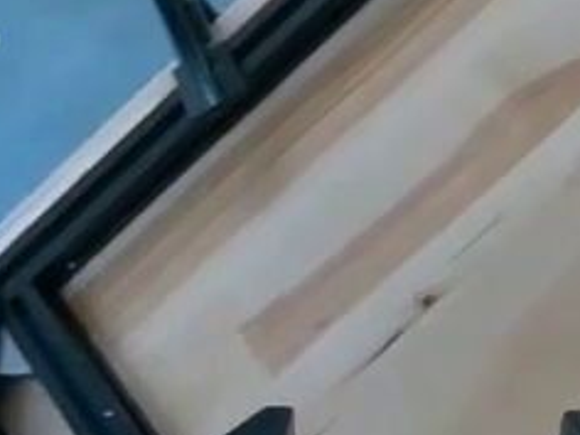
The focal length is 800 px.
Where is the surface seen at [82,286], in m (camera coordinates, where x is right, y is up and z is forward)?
(-0.088, -0.031, 0.352)

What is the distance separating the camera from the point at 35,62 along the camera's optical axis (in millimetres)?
1551

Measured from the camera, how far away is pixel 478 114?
31.2cm

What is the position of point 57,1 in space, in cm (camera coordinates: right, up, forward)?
(-42.3, 39.4, 157.3)

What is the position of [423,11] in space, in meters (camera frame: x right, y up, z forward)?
(0.056, 0.084, 0.333)

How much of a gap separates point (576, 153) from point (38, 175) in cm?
130.2

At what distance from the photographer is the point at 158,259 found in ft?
1.126

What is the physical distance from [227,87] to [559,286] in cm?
14.9

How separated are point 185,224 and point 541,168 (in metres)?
0.148

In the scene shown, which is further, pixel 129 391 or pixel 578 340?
pixel 129 391

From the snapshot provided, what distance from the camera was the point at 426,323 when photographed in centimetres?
29.5

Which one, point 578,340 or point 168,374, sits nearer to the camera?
point 578,340

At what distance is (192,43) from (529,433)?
0.196 metres

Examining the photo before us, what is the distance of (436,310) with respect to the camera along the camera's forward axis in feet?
0.969

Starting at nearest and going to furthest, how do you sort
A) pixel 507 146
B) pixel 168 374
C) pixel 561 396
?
pixel 561 396 → pixel 507 146 → pixel 168 374

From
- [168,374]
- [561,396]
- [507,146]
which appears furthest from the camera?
[168,374]

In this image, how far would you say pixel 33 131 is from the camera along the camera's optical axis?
1509mm

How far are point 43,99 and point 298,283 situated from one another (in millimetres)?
1302

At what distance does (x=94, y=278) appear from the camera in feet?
1.153

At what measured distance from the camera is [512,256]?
291 mm

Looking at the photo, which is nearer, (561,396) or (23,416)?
(561,396)

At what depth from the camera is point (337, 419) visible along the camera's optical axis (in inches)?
11.65
